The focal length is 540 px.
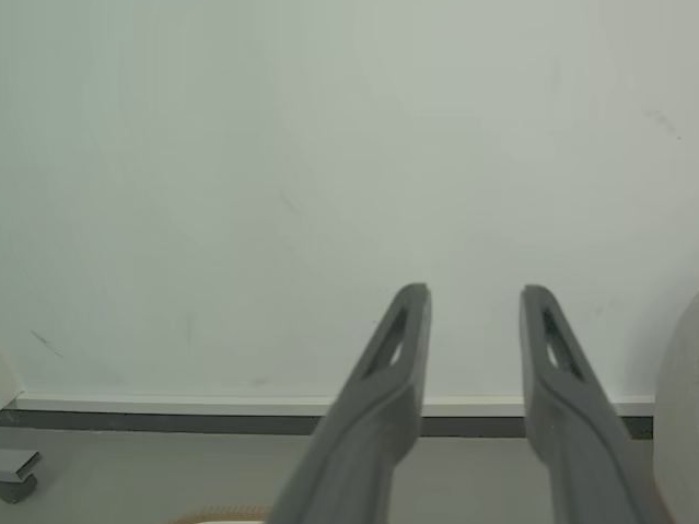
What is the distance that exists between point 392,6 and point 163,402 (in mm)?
692

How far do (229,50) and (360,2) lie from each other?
15.8 cm

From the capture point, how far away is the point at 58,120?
2.407ft

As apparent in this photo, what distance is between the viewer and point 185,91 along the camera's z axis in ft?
2.147

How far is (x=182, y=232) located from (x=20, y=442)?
542mm

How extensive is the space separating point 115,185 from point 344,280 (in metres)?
0.308

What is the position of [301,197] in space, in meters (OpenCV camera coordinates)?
(-0.056, -0.077, 0.665)

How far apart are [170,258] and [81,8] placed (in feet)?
0.999

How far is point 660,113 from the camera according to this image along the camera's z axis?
1.561 feet

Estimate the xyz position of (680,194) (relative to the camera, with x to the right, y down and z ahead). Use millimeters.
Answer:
(344, -73, 501)

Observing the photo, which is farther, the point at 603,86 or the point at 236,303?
the point at 236,303

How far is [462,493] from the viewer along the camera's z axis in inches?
26.41

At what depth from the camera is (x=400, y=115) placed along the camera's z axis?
0.576 m

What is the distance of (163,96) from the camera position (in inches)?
26.26

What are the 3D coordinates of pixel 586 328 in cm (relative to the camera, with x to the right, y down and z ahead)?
(28.7, 8.3, 61.1)

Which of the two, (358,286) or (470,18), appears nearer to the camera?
(470,18)

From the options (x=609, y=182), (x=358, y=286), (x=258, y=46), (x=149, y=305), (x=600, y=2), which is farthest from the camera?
(x=149, y=305)

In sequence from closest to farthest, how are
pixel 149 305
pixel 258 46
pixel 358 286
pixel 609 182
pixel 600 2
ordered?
1. pixel 600 2
2. pixel 609 182
3. pixel 258 46
4. pixel 358 286
5. pixel 149 305

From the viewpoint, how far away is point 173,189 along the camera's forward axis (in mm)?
723

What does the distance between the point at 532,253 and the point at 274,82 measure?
342 millimetres

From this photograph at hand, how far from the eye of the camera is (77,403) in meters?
0.978

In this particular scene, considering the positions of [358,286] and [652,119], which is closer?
[652,119]

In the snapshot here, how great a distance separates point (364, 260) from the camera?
2.219ft
